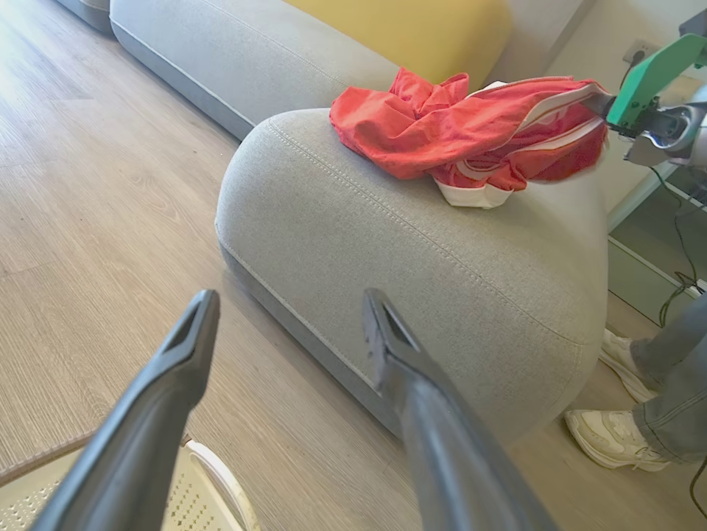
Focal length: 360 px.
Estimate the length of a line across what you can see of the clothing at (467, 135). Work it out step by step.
Real size ≈ 13.6 cm
Edge pixels: (464, 205), (470, 94)
Size in pixels = √((470 − 464)² + (205 − 94)²) = 111 px
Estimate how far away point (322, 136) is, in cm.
51.7
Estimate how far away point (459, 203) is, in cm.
45.1
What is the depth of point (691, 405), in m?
0.614
